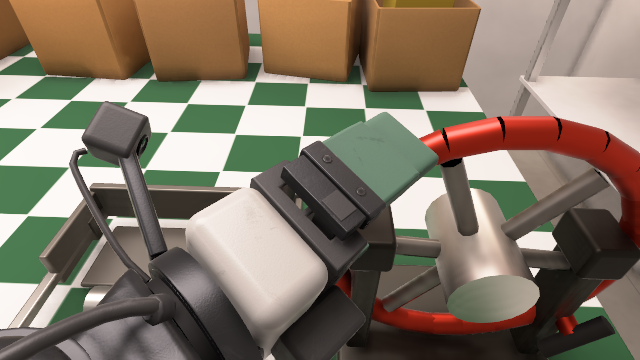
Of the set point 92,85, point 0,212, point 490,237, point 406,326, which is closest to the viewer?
point 490,237

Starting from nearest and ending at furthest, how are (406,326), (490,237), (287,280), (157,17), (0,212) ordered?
(287,280) → (490,237) → (406,326) → (0,212) → (157,17)

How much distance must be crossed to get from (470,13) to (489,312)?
0.68 metres

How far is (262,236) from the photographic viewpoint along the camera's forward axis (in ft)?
0.45

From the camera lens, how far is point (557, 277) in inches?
12.54

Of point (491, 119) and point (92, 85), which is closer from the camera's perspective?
point (491, 119)

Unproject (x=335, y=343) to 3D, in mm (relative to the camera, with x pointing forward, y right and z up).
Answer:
(152, 6, -68)

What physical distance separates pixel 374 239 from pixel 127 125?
17.8 centimetres

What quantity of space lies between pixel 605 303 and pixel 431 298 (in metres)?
1.26

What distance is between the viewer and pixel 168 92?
857mm

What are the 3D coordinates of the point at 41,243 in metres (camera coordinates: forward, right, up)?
(0.509, -0.392, -0.089)

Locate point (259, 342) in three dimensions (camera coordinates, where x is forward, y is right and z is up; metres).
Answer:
(0.139, -0.023, -0.062)

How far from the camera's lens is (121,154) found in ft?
0.56

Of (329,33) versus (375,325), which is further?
(329,33)

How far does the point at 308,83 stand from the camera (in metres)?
0.90

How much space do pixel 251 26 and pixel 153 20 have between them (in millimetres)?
968

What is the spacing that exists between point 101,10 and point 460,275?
904mm

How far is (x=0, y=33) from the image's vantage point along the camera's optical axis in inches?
38.58

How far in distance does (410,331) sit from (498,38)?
5.606ft

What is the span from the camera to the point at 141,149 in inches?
7.28

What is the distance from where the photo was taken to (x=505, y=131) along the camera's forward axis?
0.24m

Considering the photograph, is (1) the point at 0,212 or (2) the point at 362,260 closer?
(2) the point at 362,260

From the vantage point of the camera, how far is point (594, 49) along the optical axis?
164.4cm
